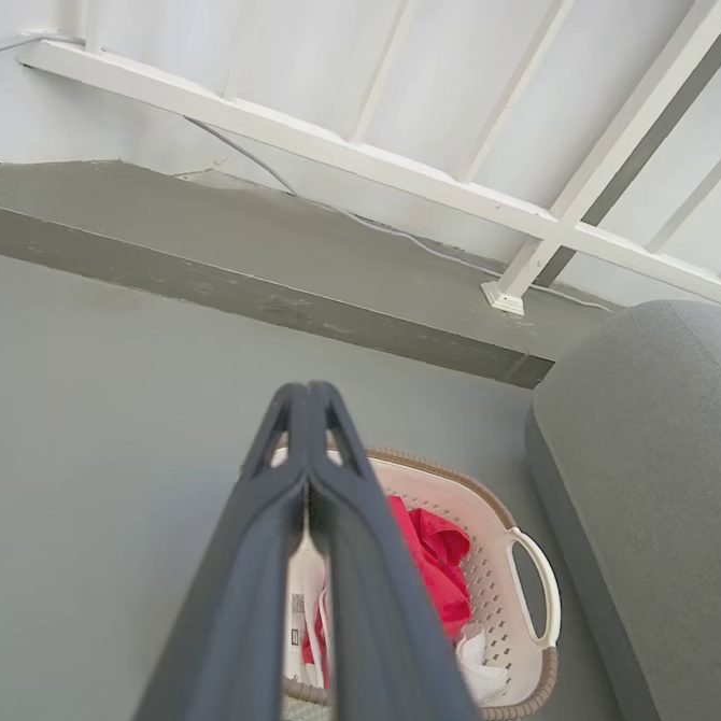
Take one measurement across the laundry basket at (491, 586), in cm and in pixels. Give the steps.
Physical span: about 21.5 cm
Opposite edges: (439, 466), (543, 703)
Apparent span = sqrt((543 - 439)^2 + (703 - 466)^2) = 259 px
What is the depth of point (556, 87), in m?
0.94
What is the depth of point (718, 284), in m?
0.96
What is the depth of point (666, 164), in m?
0.99
